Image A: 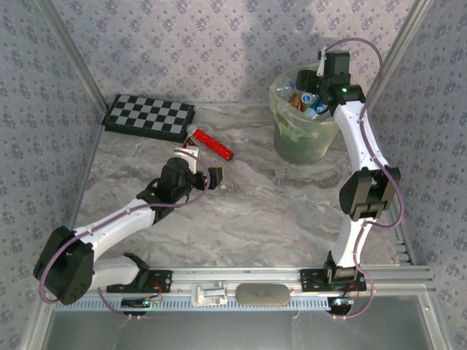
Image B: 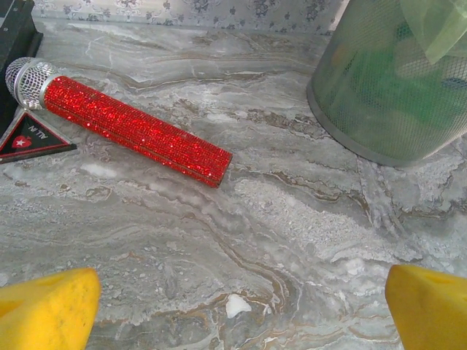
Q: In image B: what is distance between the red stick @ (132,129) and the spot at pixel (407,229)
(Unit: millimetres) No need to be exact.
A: About 328 millimetres
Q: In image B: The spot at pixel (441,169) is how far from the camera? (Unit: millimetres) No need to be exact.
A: About 423 millimetres
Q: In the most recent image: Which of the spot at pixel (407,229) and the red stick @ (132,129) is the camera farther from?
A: The spot at pixel (407,229)
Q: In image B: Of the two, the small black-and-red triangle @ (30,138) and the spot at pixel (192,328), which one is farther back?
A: The small black-and-red triangle @ (30,138)
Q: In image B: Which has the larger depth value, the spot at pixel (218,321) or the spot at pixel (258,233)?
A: The spot at pixel (258,233)
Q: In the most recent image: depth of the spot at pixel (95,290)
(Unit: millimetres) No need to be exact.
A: About 94 millimetres
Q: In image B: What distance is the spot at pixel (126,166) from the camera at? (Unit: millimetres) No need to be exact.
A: About 286 millimetres
